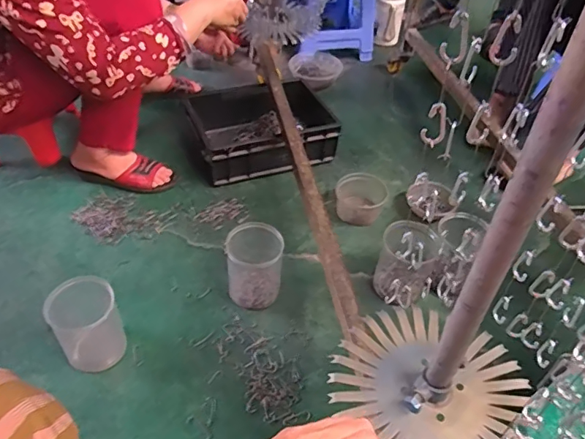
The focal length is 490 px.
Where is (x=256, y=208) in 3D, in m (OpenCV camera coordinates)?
(-0.085, -0.027, 1.149)

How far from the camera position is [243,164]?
1160 mm

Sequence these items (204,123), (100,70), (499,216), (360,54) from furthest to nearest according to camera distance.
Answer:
1. (360,54)
2. (204,123)
3. (100,70)
4. (499,216)

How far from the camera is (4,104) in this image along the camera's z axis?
37.28 inches

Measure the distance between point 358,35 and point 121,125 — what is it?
2.944ft

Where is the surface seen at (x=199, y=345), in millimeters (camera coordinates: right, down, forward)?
(-166, 224, 866)

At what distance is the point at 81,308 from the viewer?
787 millimetres

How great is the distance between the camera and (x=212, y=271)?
0.99 meters

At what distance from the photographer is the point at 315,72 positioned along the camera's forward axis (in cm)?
150.1

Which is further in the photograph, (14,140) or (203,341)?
(14,140)

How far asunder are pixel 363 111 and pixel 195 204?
0.60 metres

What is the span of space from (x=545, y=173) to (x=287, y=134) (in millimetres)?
824

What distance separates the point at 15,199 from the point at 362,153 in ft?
2.70

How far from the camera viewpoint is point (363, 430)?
0.35 m

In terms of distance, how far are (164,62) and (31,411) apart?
2.225 feet

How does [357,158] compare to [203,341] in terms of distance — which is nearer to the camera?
[203,341]

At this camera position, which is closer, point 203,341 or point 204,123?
point 203,341

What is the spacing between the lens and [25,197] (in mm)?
1121

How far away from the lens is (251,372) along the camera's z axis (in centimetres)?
83.6

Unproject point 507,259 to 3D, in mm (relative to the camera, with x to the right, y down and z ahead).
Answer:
(154, 28, 351)

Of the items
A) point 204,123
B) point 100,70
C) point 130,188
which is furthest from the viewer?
point 204,123

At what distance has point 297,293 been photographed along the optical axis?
95.7cm

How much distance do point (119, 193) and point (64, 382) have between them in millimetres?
471
